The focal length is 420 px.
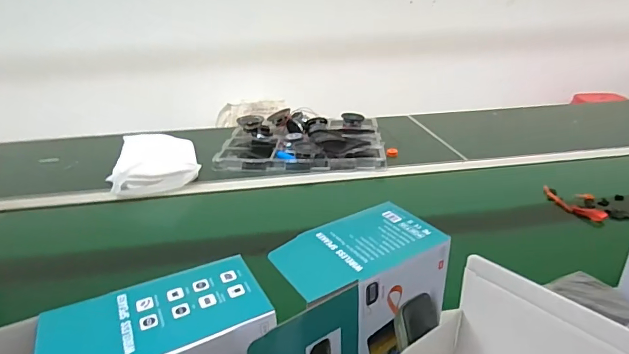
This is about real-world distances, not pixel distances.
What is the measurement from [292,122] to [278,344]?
0.88m

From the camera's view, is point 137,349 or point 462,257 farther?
point 462,257

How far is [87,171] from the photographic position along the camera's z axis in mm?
1074

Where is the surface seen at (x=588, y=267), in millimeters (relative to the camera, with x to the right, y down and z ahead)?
(472, 156, 722)

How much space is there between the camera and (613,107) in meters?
1.60

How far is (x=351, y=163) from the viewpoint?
93.8 cm

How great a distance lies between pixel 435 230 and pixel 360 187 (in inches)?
22.35

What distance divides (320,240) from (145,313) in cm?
15.1

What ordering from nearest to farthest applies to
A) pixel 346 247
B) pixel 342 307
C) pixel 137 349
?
pixel 137 349
pixel 342 307
pixel 346 247

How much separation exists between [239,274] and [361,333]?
111 mm

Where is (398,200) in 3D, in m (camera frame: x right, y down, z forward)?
(0.189, 0.053, 0.942)

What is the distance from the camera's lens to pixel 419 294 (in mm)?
375

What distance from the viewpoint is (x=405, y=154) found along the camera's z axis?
1.38 metres

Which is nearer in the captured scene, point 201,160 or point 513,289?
point 513,289

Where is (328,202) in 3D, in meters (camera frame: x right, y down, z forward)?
(0.032, 0.058, 0.957)

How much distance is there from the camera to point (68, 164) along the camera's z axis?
1.05 metres

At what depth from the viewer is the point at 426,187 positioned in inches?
36.54

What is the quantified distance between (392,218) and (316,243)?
0.08 meters

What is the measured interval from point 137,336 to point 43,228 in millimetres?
827

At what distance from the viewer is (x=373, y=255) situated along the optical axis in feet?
1.15

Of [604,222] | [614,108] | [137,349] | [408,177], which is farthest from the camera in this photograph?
[614,108]

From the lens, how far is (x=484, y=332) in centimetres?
31.2

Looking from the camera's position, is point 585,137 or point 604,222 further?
point 585,137
